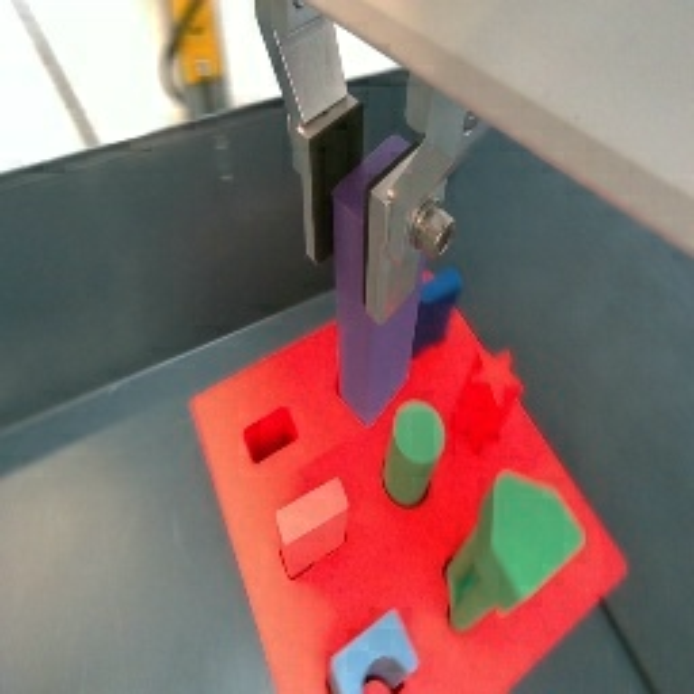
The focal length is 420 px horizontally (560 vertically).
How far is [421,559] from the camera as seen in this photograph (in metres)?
0.278

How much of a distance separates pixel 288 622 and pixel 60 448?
231 millimetres

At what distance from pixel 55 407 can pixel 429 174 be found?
37.8 centimetres

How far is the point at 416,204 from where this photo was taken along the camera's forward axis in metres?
0.119

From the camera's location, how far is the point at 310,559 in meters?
0.265

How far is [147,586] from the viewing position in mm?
308

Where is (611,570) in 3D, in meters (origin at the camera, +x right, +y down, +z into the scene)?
(0.182, 0.112, 0.280)

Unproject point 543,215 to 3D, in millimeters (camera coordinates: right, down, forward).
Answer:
(179, -86, 368)

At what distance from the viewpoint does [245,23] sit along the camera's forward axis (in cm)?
39.0

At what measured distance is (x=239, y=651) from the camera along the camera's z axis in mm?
292

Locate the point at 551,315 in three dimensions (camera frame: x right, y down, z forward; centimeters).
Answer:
(18.1, -2.0, 35.9)

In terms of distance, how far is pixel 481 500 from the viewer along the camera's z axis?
298 millimetres

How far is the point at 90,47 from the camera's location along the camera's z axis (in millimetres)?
341

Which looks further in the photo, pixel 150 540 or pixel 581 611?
pixel 150 540

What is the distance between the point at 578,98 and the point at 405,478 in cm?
22.9

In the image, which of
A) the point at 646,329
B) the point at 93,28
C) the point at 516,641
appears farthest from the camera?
the point at 93,28

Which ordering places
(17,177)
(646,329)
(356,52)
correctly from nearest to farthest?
(17,177) < (646,329) < (356,52)

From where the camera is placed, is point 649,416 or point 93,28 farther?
point 93,28

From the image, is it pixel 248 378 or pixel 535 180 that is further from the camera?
pixel 535 180

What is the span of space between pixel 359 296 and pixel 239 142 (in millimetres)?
227

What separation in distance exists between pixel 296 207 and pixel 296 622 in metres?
0.257

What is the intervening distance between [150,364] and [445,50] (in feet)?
1.224

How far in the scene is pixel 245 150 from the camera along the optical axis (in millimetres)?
345
